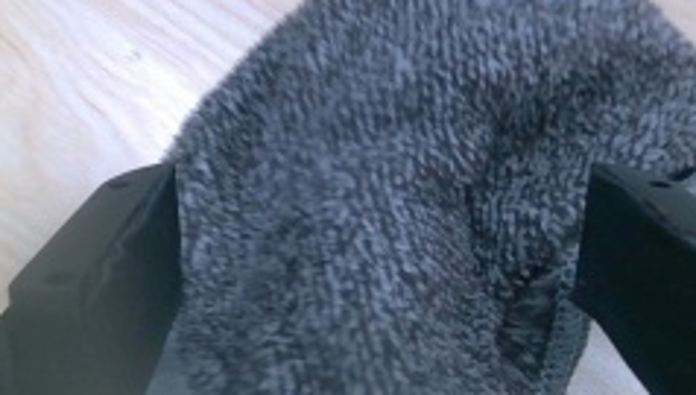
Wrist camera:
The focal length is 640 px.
The surface at (19, 238) appears at a camera distance of sixteen centimetres.
Along the camera's viewing axis, the surface at (206, 171) is twelve centimetres out.
The image puts the surface at (127, 33) at a depth of eighteen centimetres.
